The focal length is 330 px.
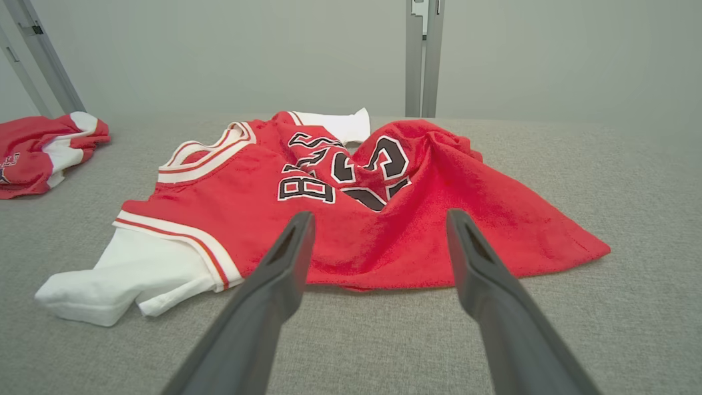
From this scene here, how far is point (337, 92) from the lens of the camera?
81.0cm

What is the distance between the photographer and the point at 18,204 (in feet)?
1.23

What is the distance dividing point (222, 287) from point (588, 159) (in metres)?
0.40

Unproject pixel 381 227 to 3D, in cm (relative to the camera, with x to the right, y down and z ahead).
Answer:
(2.4, 2.3, 25.3)

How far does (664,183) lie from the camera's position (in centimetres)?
31.4

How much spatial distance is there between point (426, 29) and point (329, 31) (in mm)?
215

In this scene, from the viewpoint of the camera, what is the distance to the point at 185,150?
1.196ft

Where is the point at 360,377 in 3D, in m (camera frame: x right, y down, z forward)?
(0.006, 0.110, 0.200)

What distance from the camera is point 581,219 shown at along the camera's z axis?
0.912 feet

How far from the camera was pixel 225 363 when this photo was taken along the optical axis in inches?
2.49

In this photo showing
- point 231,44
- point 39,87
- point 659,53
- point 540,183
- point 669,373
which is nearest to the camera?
point 669,373

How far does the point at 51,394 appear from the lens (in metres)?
0.22

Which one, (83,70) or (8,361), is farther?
(83,70)

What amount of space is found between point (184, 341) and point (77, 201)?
245 mm

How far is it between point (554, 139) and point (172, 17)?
33.86 inches

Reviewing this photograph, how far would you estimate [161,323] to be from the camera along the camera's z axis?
241 millimetres

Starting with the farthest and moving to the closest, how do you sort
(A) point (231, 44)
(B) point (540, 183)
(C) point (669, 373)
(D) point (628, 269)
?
(A) point (231, 44)
(B) point (540, 183)
(D) point (628, 269)
(C) point (669, 373)

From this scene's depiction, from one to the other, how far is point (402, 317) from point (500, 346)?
16.4 cm

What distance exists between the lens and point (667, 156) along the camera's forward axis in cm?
36.2

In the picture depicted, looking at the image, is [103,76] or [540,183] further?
[103,76]

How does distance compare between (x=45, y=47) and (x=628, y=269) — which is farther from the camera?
(x=45, y=47)

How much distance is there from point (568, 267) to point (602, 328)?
4.5 cm

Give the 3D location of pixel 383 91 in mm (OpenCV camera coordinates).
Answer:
(78, -256, 786)
